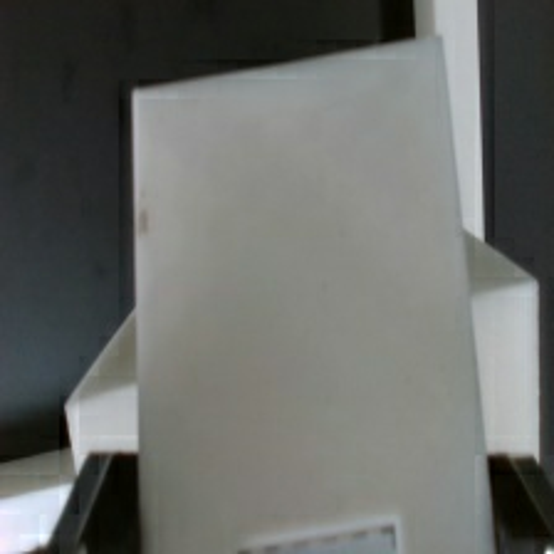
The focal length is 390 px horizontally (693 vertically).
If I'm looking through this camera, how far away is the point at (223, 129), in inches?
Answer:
Its depth is about 2.6in.
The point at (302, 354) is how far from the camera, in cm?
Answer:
I'd estimate 6.4cm.
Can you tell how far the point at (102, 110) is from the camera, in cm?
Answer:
About 22.3cm from the camera.
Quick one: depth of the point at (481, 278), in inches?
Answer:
The depth is 3.9in.
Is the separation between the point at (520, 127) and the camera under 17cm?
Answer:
No.
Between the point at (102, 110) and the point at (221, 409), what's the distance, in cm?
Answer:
19.5cm or so.
